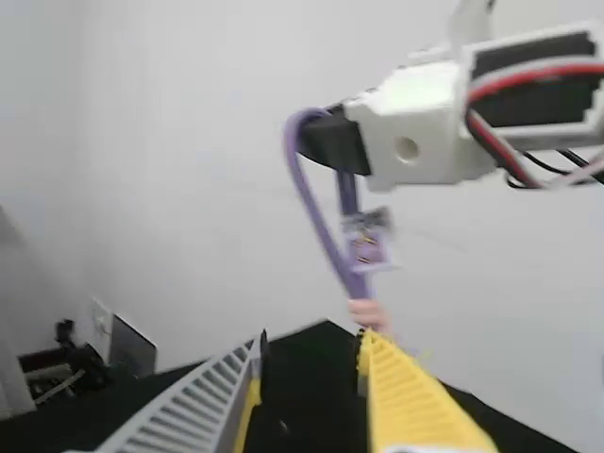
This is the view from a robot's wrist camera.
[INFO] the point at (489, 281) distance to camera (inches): 28
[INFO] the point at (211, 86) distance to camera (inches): 44
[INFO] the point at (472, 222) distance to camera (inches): 28
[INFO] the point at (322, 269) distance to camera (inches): 36
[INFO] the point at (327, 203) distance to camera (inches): 35
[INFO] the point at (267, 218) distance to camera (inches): 40
